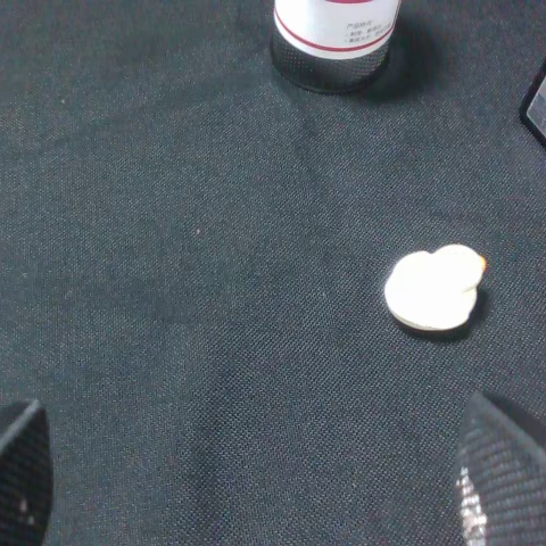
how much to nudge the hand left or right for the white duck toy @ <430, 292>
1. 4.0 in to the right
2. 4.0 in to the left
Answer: 1
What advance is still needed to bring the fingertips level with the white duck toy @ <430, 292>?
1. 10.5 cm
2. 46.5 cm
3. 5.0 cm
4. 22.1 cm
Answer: 4
